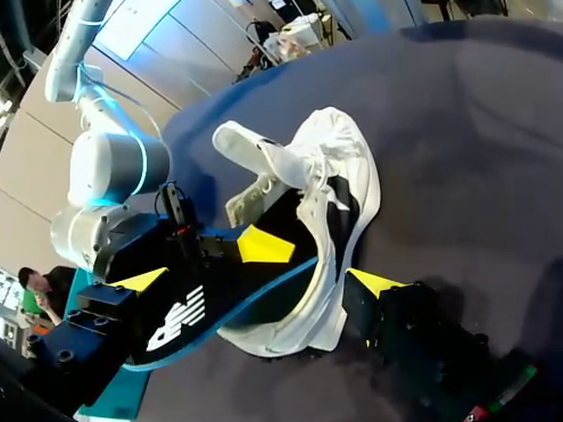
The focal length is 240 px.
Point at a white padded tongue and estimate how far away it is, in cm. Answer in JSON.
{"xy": [272, 162], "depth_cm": 15.5}
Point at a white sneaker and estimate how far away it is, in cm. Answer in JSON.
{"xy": [326, 167], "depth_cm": 21.1}
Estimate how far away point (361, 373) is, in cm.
15.8
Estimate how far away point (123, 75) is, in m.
1.76
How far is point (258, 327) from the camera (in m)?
0.16
